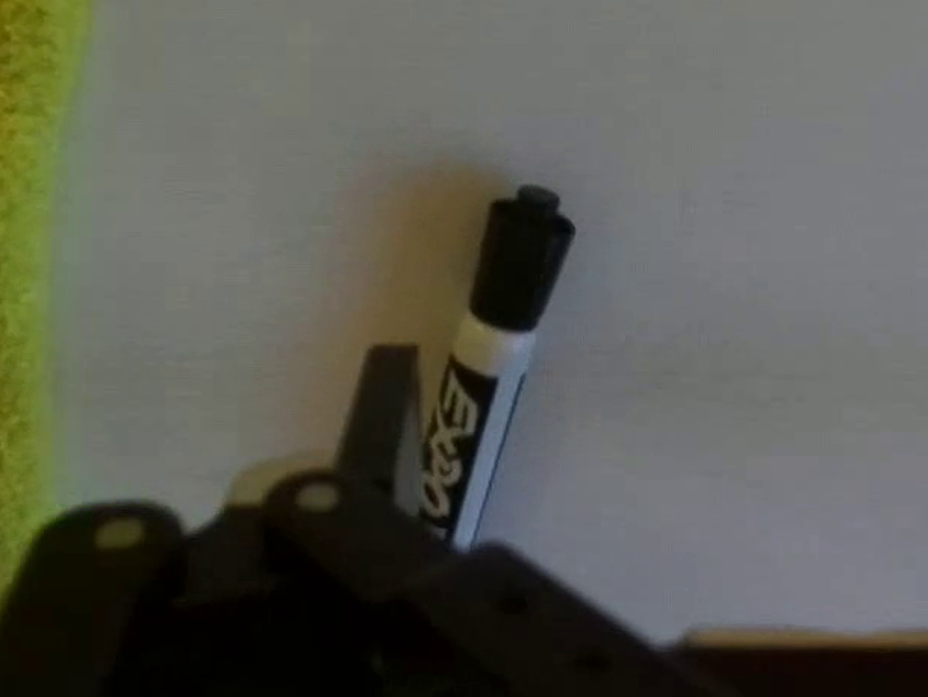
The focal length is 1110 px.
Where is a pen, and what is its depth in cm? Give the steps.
Location: (527, 231)
Endpoints: (450, 350), (525, 375)
Apparent size = sqrt((525 - 450)^2 + (375 - 350)^2) = 79 px
Real size: about 1.8 cm
Depth = focal length * real size / apparent size = 1110 * 1.8 / 79 = 25.3 cm
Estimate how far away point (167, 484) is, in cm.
26.2
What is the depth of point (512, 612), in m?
0.090
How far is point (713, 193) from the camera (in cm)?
24.4
